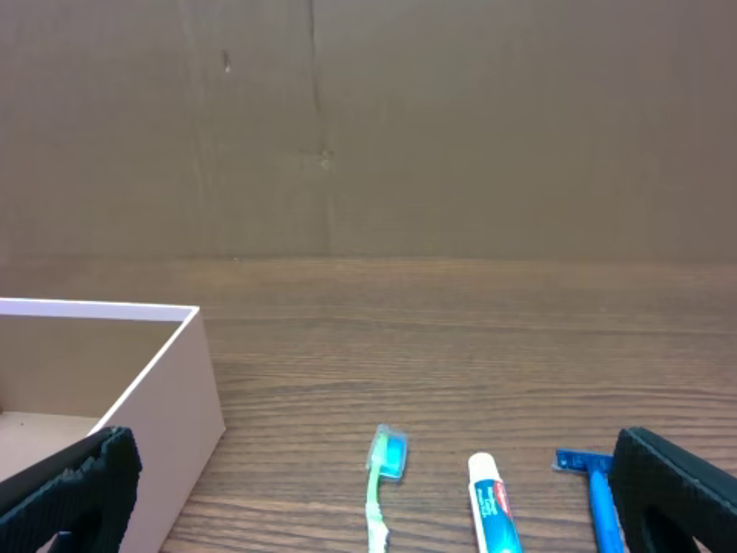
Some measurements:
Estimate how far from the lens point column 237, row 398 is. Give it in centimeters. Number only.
39.8
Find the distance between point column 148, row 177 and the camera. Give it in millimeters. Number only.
616
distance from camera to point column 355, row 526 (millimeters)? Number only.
291
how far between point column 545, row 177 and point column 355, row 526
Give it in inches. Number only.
17.5
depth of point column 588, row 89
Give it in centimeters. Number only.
53.3
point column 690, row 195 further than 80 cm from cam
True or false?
False.
